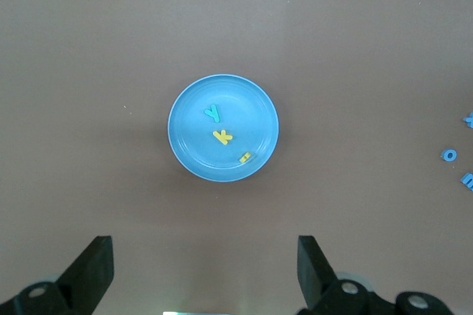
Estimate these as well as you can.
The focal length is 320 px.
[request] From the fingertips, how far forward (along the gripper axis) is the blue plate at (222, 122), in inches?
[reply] 16.4 inches.
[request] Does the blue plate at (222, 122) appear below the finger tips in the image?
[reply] No.
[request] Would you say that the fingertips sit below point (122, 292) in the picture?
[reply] No.
